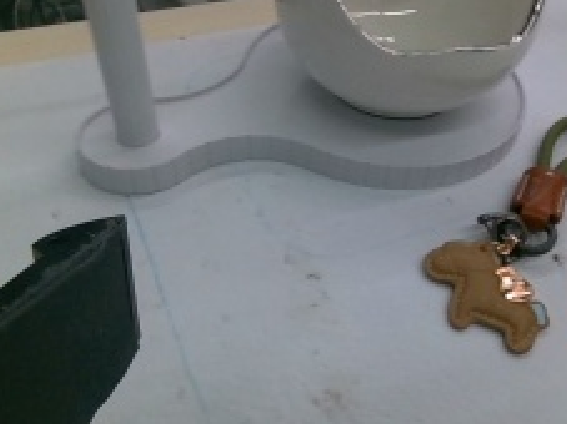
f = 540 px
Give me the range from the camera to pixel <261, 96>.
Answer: 29.8 centimeters
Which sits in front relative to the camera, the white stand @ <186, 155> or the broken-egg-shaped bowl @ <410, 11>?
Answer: the white stand
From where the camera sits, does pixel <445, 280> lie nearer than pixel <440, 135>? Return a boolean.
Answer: true
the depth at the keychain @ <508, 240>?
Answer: 23.5 centimeters
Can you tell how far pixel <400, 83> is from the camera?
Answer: 24.1 centimeters
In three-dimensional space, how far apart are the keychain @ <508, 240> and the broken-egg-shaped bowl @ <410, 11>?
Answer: 15.5 centimeters
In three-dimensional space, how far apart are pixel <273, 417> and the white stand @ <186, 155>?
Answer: 13.1 centimeters
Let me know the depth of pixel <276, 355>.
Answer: 20.6 centimeters
